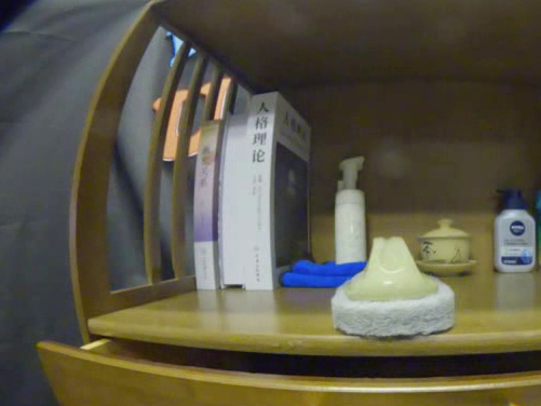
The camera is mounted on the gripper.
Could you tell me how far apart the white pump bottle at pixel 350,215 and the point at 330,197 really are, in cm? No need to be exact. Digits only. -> 7
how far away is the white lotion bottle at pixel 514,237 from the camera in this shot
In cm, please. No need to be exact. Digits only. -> 39
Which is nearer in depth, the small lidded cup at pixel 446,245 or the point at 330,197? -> small lidded cup at pixel 446,245
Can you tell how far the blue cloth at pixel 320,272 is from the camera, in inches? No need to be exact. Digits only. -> 15
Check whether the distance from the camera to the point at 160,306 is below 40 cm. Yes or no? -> Yes.
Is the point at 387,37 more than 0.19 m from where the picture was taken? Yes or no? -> Yes.
